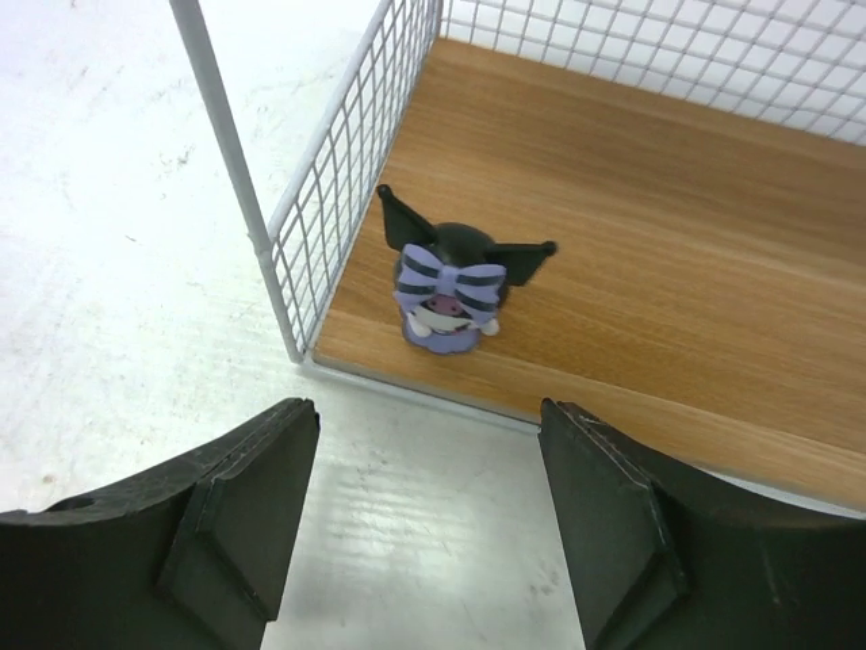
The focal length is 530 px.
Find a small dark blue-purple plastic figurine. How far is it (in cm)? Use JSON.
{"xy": [455, 276], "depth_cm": 15.2}
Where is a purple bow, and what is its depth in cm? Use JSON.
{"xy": [425, 278], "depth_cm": 15.3}
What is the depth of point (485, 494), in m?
0.191
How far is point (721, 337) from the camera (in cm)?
21.5
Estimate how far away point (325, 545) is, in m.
0.179
